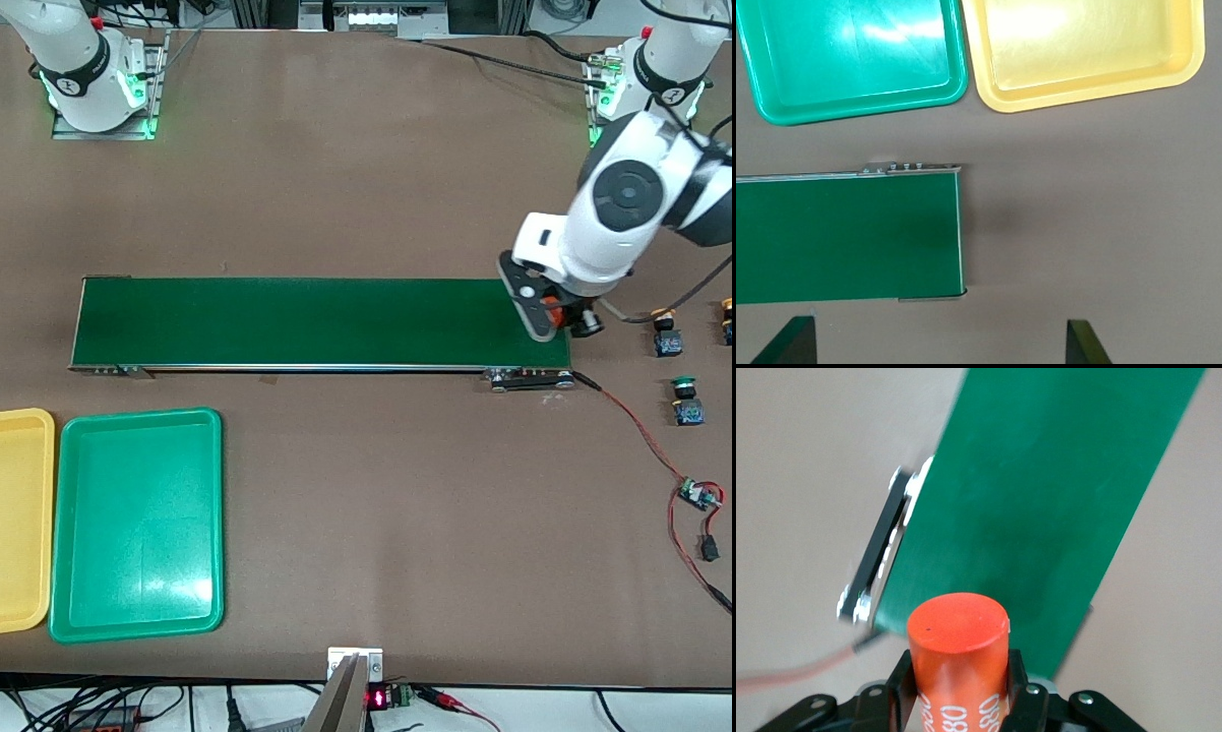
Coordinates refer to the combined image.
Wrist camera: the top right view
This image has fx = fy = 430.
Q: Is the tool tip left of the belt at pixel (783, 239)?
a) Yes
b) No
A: b
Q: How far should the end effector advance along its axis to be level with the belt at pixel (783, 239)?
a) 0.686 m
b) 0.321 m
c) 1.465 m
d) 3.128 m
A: b
